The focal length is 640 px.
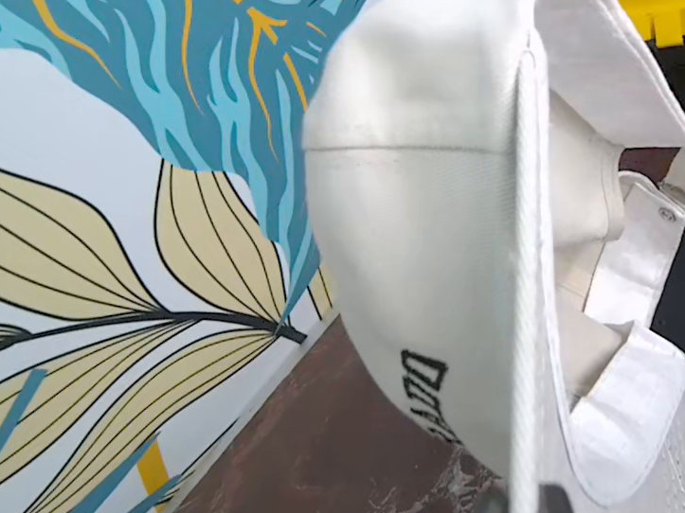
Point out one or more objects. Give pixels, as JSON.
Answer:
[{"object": "white baseball cap", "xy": [449, 193]}]

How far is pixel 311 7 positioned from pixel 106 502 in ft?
1.36

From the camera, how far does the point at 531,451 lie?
87 millimetres

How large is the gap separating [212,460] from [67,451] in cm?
10.5

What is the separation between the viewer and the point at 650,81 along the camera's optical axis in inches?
6.68

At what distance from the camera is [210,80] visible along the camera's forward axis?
564mm

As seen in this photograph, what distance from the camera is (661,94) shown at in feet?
0.57

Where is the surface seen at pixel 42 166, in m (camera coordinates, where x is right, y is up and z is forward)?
(-0.197, 0.064, 0.509)

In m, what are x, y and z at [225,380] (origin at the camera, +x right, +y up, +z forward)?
(-0.093, -0.098, 0.639)

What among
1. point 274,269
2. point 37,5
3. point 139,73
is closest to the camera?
point 37,5

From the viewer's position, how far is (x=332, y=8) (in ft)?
2.02

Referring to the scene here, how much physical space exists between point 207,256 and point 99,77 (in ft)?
0.53

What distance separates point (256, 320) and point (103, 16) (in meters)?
0.27

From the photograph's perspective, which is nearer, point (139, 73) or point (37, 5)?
point (37, 5)

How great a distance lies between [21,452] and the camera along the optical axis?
549 millimetres

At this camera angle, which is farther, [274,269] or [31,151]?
[274,269]

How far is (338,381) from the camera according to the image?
1.947ft

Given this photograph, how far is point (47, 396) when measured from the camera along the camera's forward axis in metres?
0.55
